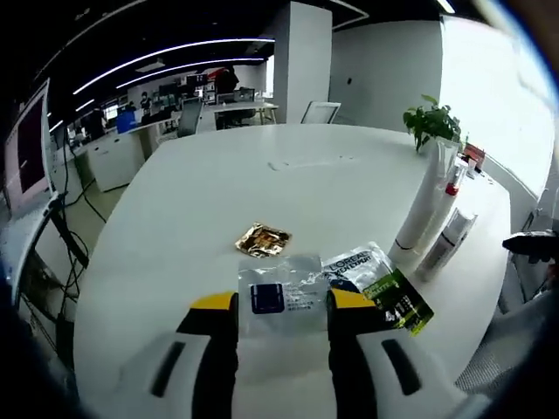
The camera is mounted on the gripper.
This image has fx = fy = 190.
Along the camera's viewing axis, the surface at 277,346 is 0.15 meters out.
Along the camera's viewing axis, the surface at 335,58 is 2.62 meters out.
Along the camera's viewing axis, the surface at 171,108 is 4.06 meters out.
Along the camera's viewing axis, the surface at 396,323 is 0.16 meters out.
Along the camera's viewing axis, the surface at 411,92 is 1.68 meters out.
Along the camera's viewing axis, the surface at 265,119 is 3.10 meters out.
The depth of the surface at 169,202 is 0.35 meters.
